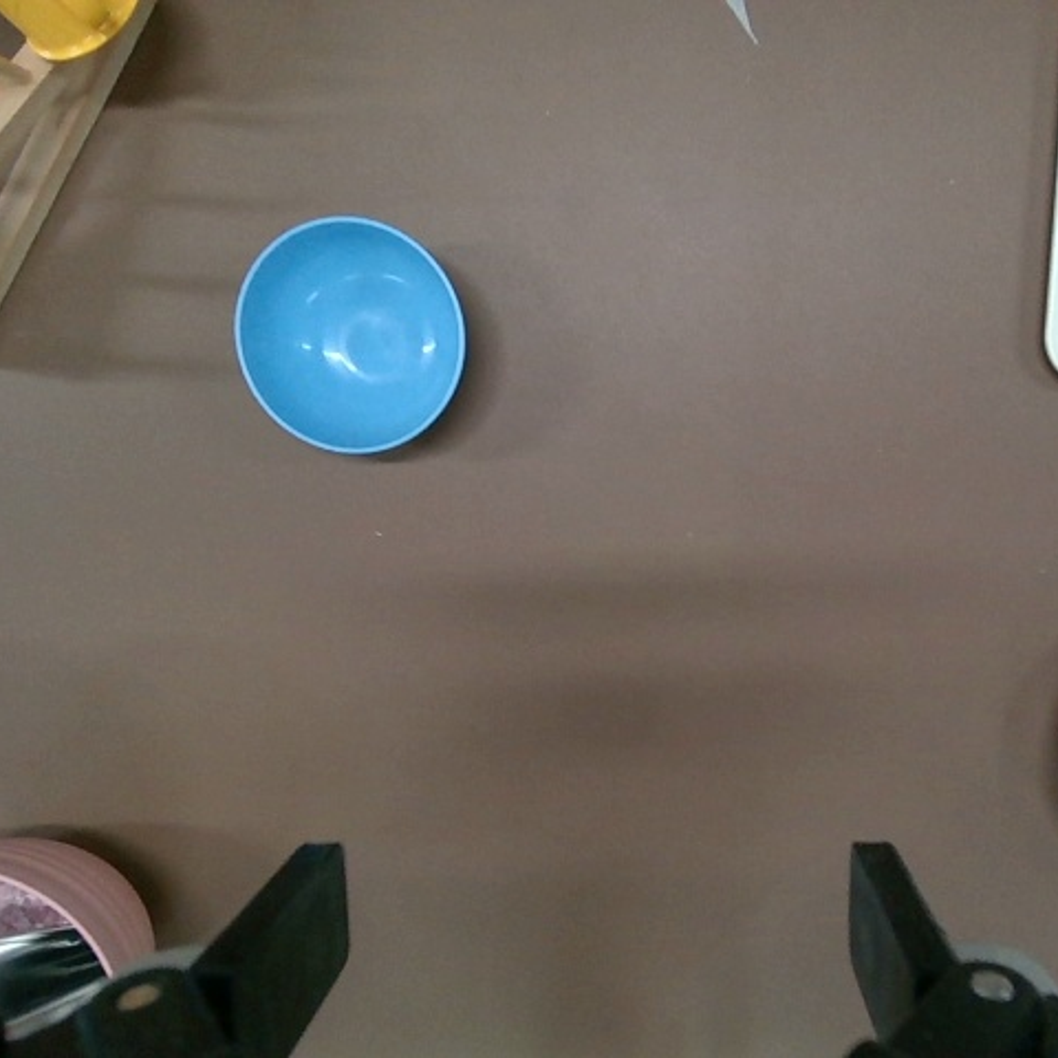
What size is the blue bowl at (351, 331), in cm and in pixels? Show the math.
True size ≈ 13.7 cm
Opposite edges: (349, 217), (349, 452)
Size in the image = 452 − 217 = 235 px
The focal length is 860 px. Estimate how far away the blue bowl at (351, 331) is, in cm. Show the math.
Distance = focal length × true size / size in the image = 860 × 13.7 / 235 = 50.1 cm
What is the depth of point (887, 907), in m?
0.124
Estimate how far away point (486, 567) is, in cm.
57.2
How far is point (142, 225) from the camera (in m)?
0.539
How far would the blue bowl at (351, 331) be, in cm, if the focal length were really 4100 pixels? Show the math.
Distance = focal length × true size / size in the image = 4100 × 13.7 / 235 = 239.0 cm
